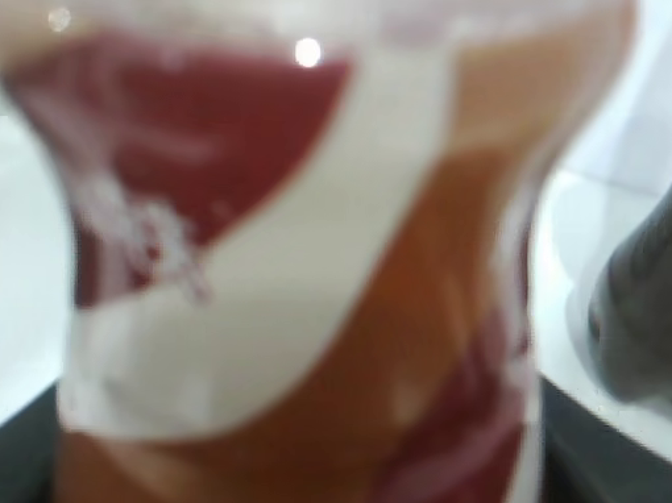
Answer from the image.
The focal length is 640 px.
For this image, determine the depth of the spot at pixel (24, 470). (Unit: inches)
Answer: 2.9 inches
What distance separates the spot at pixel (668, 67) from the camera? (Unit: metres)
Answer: 0.272 metres
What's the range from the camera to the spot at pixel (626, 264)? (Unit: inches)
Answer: 8.0 inches
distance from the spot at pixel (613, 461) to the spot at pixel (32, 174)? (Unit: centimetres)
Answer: 25.6 centimetres
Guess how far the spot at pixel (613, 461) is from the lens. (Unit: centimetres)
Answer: 7.8 centimetres
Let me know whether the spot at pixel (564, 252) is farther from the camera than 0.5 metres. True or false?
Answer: false
